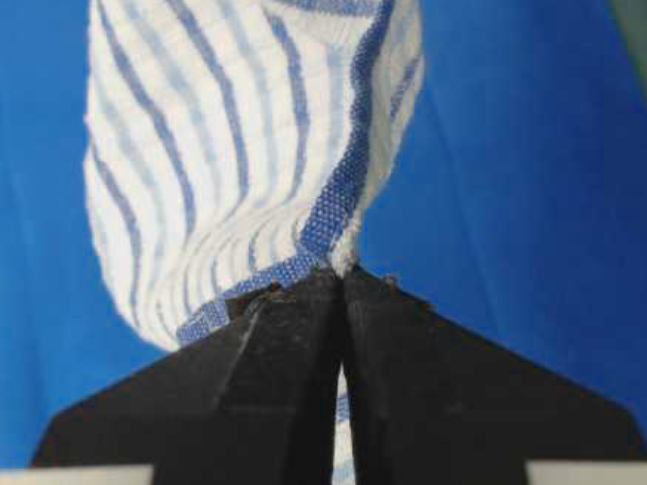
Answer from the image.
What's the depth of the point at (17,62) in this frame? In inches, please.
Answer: 25 inches
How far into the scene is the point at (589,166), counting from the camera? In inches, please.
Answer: 26 inches
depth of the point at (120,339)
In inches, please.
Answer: 23 inches
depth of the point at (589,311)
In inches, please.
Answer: 24 inches
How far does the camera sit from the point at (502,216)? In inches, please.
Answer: 25 inches
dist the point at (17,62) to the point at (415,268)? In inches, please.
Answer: 12 inches
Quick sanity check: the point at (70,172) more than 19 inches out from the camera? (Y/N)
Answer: Y
